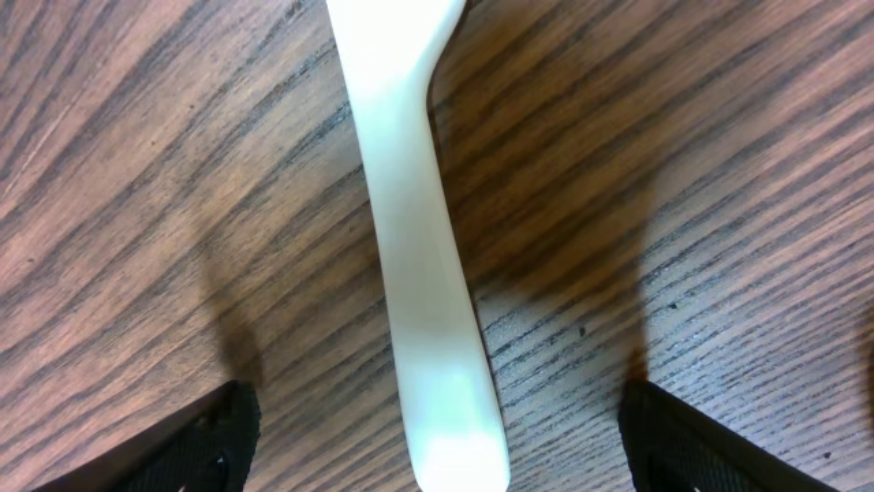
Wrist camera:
Seen from the wrist camera, the white plastic fork sits off the gripper axis vertically, at 72 millimeters up.
The camera sees the white plastic fork at a depth of 70 millimeters.
The left-right offset of the white plastic fork with respect to the end effector is 6 millimeters to the left.
